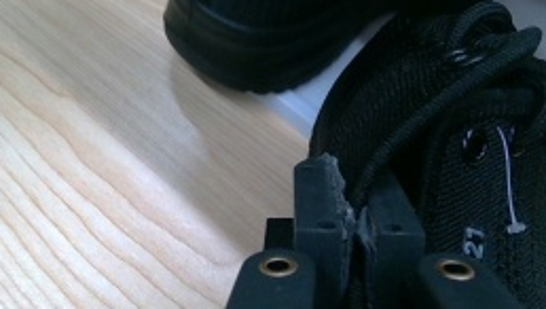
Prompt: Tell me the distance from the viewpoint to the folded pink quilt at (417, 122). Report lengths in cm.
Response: Not visible.

Prompt: Please estimate how far the point at (147, 32) lies from the point at (320, 28). Report lengths in cm.
Response: 10.8 centimeters.

Prompt: How far off is the black shoe at (479, 180) from the point at (64, 125)? Report lengths in cm.
Response: 20.2 centimeters.

Prompt: What is the depth value of the point at (532, 280)? Report lengths in cm.
Response: 10.4 centimeters.

